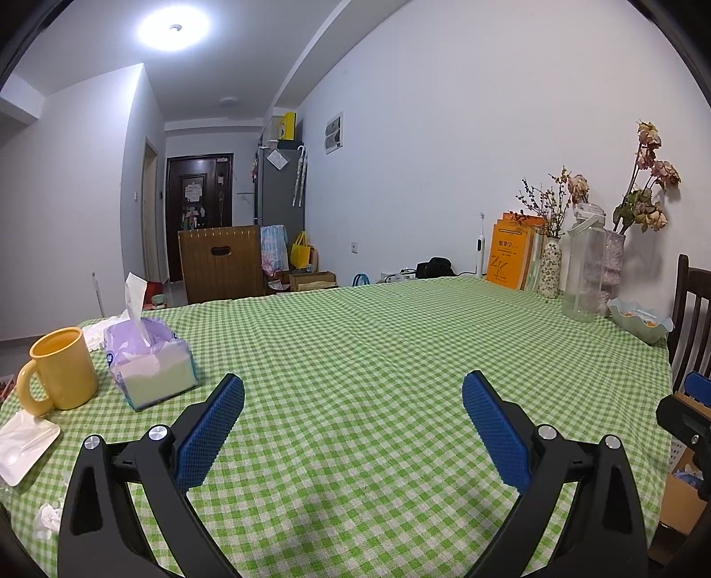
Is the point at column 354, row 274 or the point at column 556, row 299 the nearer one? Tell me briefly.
The point at column 556, row 299 is closer to the camera.
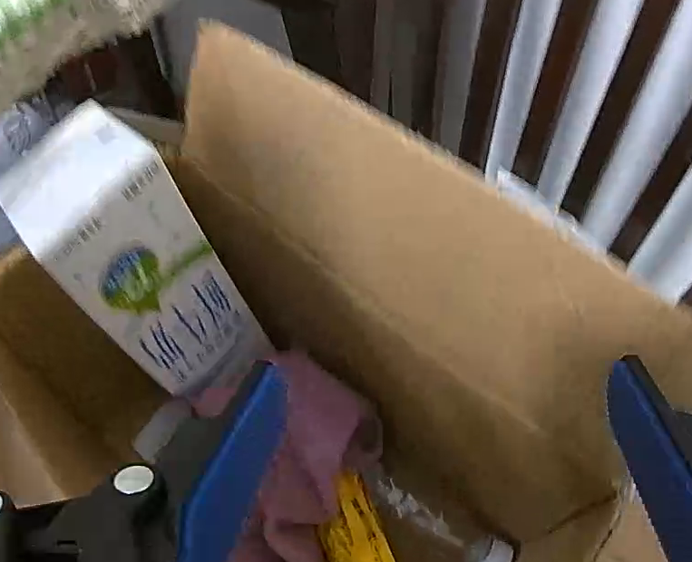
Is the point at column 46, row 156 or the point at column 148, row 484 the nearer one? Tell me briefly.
The point at column 148, row 484 is closer to the camera.
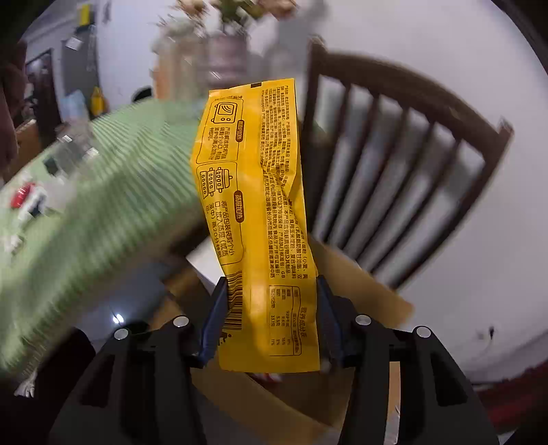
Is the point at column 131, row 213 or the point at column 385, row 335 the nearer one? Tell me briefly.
The point at column 385, row 335 is closer to the camera.
